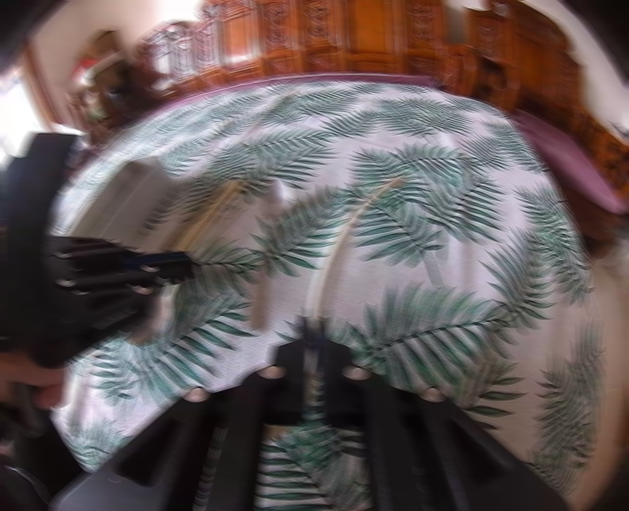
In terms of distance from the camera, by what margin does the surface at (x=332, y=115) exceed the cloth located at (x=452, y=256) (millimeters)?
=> Approx. 159 mm
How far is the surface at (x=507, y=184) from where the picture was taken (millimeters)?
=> Approx. 213 mm
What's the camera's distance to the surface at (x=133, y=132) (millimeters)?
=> Approx. 585 mm
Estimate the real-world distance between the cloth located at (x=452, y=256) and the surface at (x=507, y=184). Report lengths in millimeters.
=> Approx. 159 mm
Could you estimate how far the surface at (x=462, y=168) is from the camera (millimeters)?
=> Approx. 229 mm
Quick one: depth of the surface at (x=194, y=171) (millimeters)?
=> Approx. 299 mm
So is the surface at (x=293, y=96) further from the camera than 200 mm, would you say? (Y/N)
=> Y
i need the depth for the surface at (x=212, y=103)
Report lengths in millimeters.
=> Approx. 506 mm
